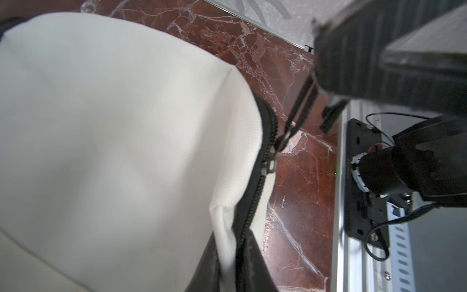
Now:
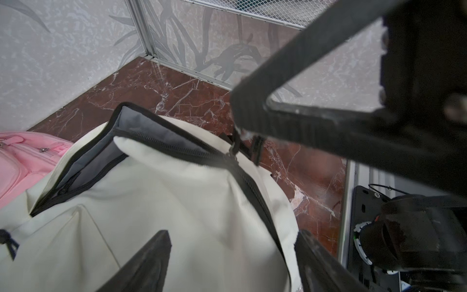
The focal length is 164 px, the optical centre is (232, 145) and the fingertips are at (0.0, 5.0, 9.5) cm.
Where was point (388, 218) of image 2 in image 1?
[418, 148]
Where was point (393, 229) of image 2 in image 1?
[422, 158]
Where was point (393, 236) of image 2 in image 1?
[421, 166]
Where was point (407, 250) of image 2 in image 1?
[441, 179]
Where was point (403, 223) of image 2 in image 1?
[439, 150]
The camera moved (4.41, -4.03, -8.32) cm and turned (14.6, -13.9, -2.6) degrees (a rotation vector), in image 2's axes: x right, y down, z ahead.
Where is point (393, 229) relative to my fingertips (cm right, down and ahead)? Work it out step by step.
Same point in image 1: (422, 158)
Lens distortion: small
With the camera's turn undone = (422, 158) rotated by (-14.6, 13.9, 2.6) degrees = (579, 234)
Parallax in x = 579 - 393 = 186 px
Pixels from centre = 579 - 232 = 347 px
Depth = (focal length * move right - pixels from centre * move ahead) / parallax = (164 * 4.41 - 347 * (-8.32)) / 186 = (723.24 - (-2887.04)) / 186 = 3610.28 / 186 = 19.4 cm
Right of the camera ≈ 19.2 cm
Down from the camera ≈ 9.3 cm
Offset = (right, down, depth) - fingertips = (19.2, 9.3, 19.4) - (0.0, 5.0, 9.5) = (19.2, 4.3, 9.9) cm
If I closed now, would that point be between the fingertips? no
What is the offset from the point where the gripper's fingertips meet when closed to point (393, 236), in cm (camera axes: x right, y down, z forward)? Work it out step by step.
Same point in image 1: (421, 166)
Lens distortion: small
With the camera's turn undone = (421, 166) rotated by (-14.6, 13.9, 2.6) degrees = (582, 248)
Parallax in x = 582 - 393 = 189 px
Pixels from centre = 582 - 232 = 350 px
Depth = (focal length * move right - pixels from centre * move ahead) / parallax = (164 * 4.41 - 350 * (-8.32)) / 189 = (723.24 - (-2912)) / 189 = 3635.24 / 189 = 19.2 cm
Right of the camera ≈ 19.0 cm
Down from the camera ≈ 10.0 cm
Offset = (right, down, depth) - fingertips = (19.0, 10.0, 19.2) - (0.0, 5.0, 9.5) = (19.0, 5.0, 9.7) cm
If I closed now, would that point be between the fingertips? no
